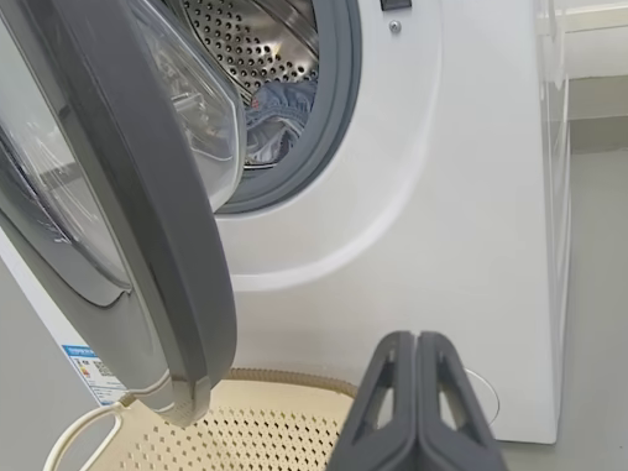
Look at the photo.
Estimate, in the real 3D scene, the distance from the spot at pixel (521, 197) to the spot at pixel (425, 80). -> Taking depth into account, the spot at pixel (521, 197) and the spot at pixel (425, 80) are 111 millimeters apart.
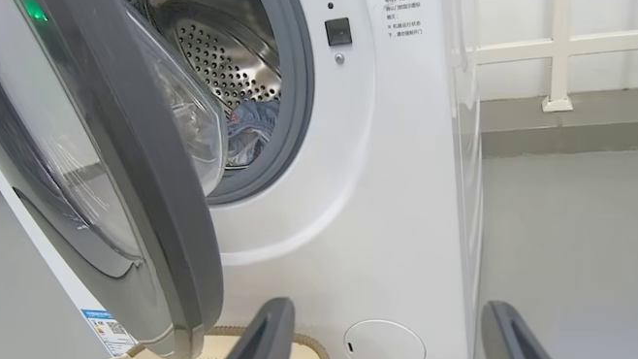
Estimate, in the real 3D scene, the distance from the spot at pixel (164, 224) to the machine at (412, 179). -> Taking depth into account, the spot at pixel (164, 224) and the machine at (412, 179) are 277 millimeters apart.
